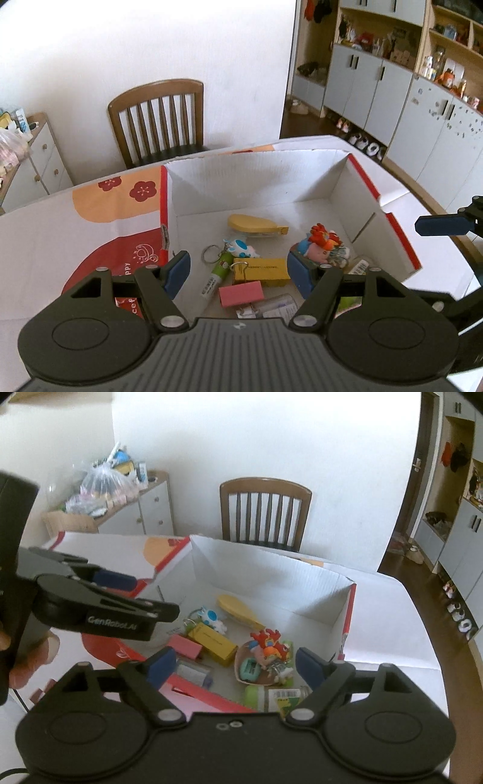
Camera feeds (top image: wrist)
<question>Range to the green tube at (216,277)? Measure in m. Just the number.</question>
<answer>0.270</answer>
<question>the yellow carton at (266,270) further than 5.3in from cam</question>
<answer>Yep.</answer>
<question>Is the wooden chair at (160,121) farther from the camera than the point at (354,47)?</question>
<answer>Nope.</answer>
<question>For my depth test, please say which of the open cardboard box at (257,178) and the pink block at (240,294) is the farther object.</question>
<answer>open cardboard box</answer>
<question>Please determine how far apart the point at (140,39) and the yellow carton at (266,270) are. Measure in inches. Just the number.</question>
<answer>39.0</answer>
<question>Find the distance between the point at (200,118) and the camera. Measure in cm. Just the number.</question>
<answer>106.1</answer>
